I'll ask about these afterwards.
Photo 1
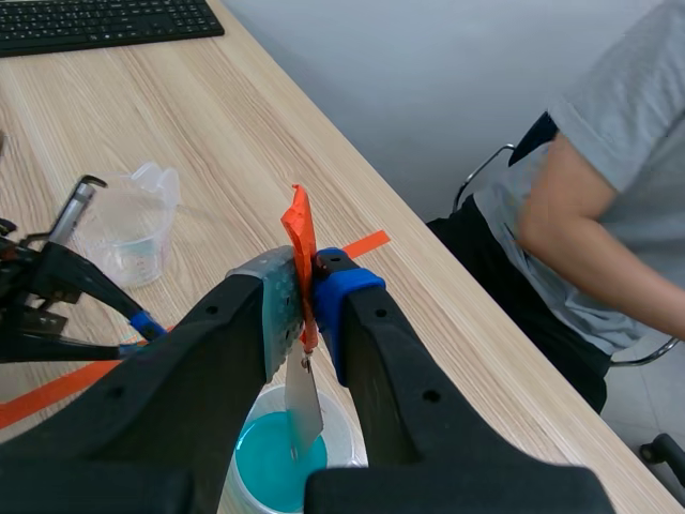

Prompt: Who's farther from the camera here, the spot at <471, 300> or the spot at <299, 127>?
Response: The spot at <299, 127>

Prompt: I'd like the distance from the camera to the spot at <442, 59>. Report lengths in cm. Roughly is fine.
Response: About 87 centimeters

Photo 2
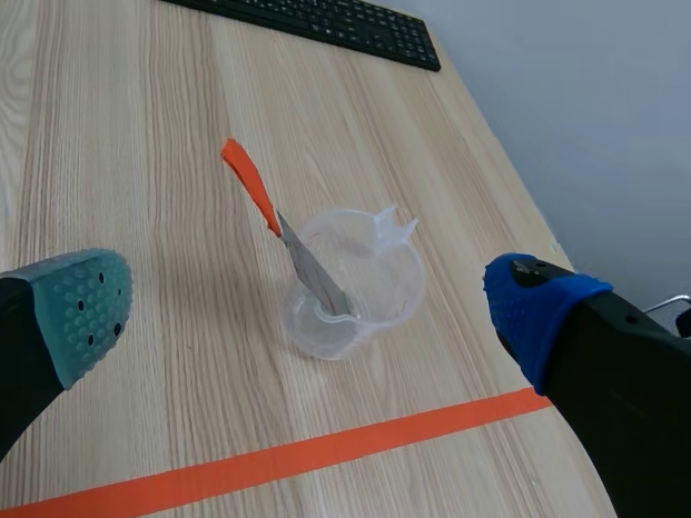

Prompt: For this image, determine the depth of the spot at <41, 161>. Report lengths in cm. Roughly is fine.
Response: About 33 centimeters

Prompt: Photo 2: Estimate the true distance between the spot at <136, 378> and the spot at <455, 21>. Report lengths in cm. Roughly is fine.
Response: About 75 centimeters

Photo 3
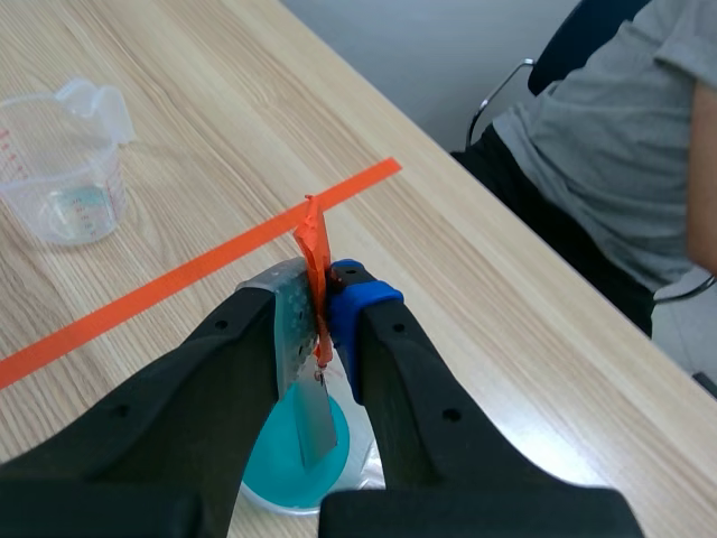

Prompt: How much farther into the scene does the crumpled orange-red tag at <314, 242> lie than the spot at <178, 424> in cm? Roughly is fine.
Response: About 5 centimeters

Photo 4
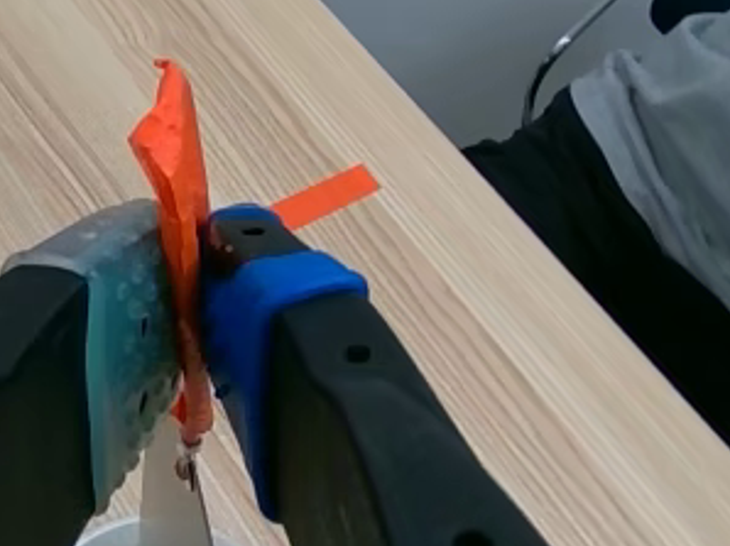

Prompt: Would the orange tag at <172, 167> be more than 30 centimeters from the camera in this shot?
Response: No

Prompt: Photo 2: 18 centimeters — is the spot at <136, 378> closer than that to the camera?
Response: No

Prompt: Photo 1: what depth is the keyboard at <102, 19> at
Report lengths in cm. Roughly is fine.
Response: About 66 centimeters

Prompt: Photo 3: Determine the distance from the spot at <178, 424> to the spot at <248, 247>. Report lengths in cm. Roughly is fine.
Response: About 33 centimeters

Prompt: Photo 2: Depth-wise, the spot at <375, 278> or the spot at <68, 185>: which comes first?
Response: The spot at <68, 185>

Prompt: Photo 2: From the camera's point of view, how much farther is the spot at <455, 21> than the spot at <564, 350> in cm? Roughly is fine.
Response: About 66 centimeters

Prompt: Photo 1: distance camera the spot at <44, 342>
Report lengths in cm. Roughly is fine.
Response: About 24 centimeters

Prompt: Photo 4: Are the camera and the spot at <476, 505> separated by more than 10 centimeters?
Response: No

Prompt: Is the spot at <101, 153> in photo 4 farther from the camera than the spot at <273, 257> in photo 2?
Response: Yes

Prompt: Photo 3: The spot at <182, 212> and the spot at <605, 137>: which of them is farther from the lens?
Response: The spot at <605, 137>

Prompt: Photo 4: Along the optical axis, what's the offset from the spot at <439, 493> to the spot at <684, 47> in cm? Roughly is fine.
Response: About 73 centimeters

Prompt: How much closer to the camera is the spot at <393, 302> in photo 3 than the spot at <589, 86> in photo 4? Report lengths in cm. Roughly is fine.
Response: 76 centimeters

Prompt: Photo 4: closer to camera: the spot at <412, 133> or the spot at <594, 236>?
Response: The spot at <412, 133>

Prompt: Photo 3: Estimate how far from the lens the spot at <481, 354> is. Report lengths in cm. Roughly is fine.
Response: About 38 centimeters

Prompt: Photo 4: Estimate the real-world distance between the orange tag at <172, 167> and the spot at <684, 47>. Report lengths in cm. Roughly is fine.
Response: About 77 centimeters

